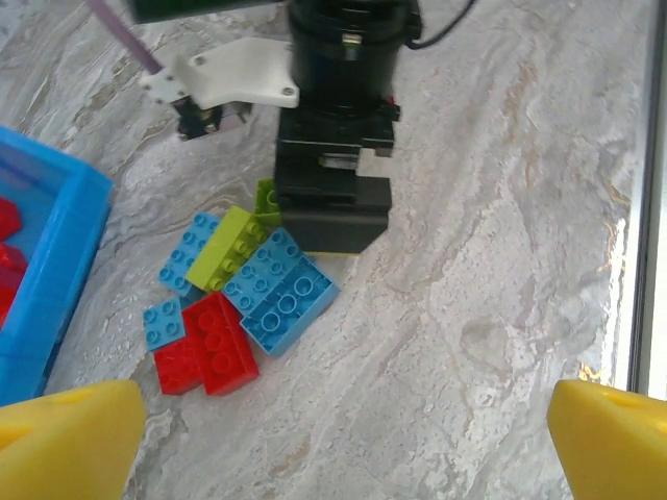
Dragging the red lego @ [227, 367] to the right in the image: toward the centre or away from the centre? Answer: toward the centre
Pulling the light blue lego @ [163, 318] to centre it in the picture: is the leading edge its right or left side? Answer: right
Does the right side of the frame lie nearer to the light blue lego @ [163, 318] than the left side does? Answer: no
